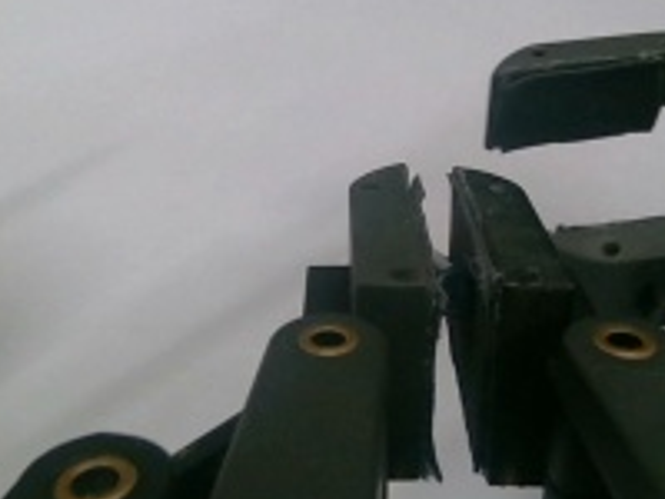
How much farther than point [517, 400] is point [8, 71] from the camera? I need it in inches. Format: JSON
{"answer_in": 8.2}
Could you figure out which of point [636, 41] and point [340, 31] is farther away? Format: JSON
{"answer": "point [340, 31]"}
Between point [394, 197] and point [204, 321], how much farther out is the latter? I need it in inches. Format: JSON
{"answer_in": 5.0}
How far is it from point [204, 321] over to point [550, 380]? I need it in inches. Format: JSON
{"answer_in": 6.4}
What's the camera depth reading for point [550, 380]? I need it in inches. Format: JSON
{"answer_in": 3.2}
